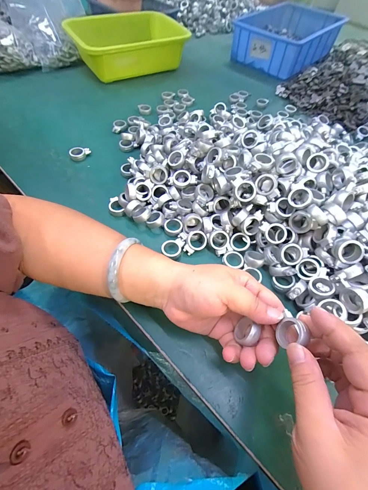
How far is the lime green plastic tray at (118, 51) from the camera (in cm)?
58.5
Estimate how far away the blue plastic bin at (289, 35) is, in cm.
67.8
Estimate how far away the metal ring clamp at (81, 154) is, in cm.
40.4
